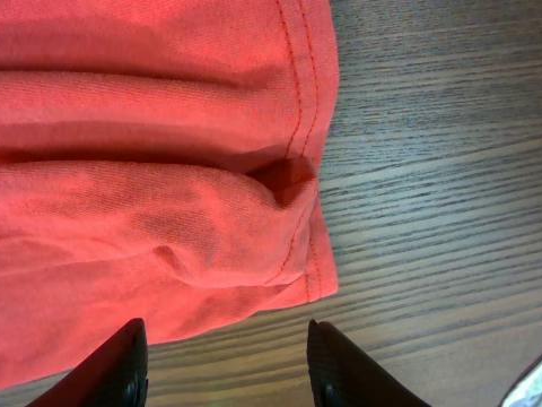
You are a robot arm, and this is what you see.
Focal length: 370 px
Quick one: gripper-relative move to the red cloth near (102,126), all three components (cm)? Left: 4.4 cm, then up: 4.4 cm, then forward: 4.8 cm
